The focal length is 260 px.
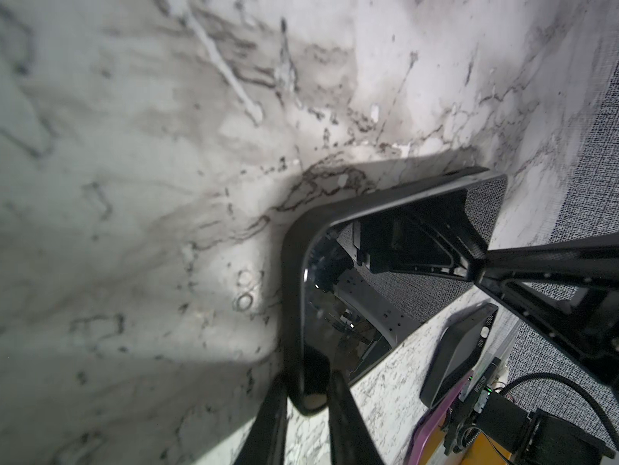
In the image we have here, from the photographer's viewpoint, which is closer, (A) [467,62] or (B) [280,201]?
(B) [280,201]

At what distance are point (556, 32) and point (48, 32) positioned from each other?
0.917ft

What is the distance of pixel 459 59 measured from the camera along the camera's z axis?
0.114 meters

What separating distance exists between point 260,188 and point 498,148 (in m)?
0.181

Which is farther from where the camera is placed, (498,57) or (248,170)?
(498,57)

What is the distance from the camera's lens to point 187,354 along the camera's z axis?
67 millimetres

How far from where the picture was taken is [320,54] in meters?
0.069

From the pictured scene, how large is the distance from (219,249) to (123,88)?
0.115 feet

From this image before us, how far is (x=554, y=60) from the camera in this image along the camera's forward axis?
8.01 inches

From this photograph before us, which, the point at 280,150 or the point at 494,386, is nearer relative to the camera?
the point at 280,150

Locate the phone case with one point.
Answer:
(291, 282)

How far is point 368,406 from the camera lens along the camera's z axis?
0.156m

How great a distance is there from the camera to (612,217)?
50.1 centimetres

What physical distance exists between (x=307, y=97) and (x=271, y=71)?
0.012 metres

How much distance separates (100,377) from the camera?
0.054 meters

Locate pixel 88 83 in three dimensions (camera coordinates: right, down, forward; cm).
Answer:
(-3.6, -2.2, 4.2)

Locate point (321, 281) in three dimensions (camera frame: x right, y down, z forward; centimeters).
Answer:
(0.4, 1.5, 8.5)

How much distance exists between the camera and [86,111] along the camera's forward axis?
0.042 metres
